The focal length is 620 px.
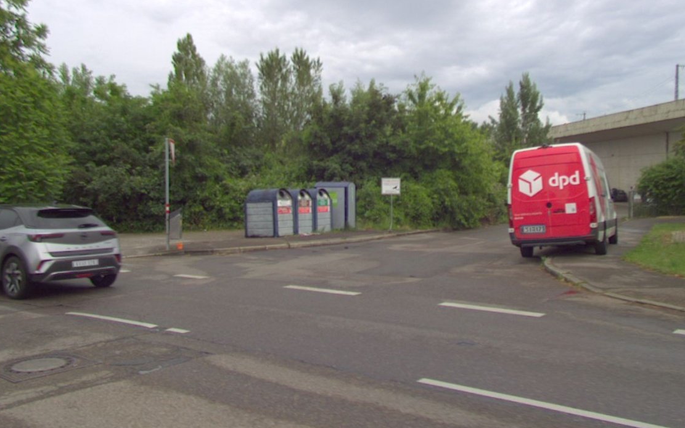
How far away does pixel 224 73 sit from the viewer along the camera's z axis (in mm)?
35746

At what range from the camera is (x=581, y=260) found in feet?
43.1

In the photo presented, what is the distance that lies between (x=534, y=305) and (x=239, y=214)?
19494 mm

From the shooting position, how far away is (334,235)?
22.3m

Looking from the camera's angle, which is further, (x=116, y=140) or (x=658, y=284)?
(x=116, y=140)

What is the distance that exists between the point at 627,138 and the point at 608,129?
16.7 feet

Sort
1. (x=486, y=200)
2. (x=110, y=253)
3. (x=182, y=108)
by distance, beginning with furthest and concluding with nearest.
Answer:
1. (x=486, y=200)
2. (x=182, y=108)
3. (x=110, y=253)

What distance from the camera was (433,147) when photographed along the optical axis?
93.0 feet

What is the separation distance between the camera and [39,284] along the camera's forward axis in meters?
9.26

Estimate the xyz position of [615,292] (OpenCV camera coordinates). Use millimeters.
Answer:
(4174, 1176, 9560)

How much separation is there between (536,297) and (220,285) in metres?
5.50

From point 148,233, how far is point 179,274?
2.97 m

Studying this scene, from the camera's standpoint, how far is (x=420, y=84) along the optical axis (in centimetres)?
2994

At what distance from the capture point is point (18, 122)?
1000 inches

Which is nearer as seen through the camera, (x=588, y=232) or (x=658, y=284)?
(x=658, y=284)

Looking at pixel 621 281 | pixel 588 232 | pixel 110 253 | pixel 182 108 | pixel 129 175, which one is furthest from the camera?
pixel 129 175

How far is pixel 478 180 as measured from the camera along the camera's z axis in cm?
2963

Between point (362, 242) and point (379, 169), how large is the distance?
1064cm

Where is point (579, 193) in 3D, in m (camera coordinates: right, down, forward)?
(5.21, -0.46, 13.63)

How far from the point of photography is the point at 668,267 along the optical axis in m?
11.1

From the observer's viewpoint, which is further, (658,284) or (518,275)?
(518,275)

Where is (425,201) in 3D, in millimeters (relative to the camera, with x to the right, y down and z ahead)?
(3648, -567, 27259)

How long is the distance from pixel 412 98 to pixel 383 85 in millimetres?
1880
